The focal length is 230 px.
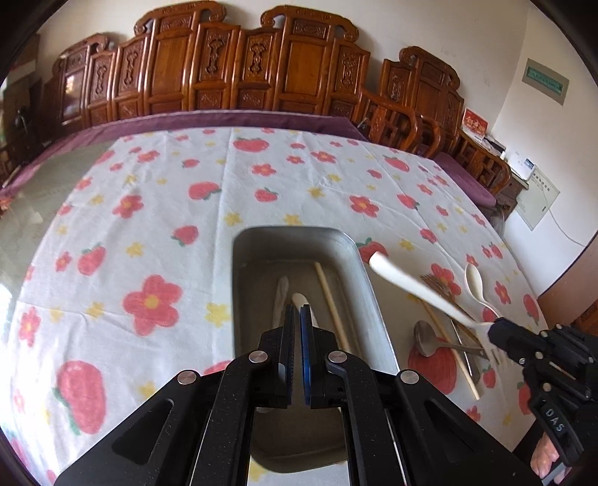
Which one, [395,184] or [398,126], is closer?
[395,184]

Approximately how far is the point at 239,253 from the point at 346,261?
112 millimetres

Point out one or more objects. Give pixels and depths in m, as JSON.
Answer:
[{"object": "flowered tablecloth", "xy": [157, 224], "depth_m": 0.268}, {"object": "tray", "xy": [292, 234], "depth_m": 0.234}, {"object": "metal spoon", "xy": [426, 338], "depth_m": 0.221}, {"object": "chopstick", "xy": [331, 299], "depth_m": 0.242}]

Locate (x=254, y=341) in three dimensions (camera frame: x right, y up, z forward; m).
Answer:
(-0.041, -0.081, 0.199)

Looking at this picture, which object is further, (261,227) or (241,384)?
(261,227)

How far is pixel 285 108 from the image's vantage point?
3.350ft

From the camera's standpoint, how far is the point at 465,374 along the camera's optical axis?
0.202 m

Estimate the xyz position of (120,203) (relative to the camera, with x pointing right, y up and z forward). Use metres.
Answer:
(-0.284, 0.080, 0.278)

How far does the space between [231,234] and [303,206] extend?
0.119 meters

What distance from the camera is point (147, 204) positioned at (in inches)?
11.35

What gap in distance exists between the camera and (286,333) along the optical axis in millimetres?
96

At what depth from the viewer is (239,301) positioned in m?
0.221

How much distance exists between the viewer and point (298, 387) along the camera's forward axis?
0.590 ft

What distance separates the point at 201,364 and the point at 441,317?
0.944 feet

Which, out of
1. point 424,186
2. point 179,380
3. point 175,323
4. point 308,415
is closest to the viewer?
point 179,380

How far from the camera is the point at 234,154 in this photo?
0.413 metres

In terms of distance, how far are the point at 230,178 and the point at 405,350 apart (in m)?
0.356

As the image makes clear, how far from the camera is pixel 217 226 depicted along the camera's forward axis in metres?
0.285
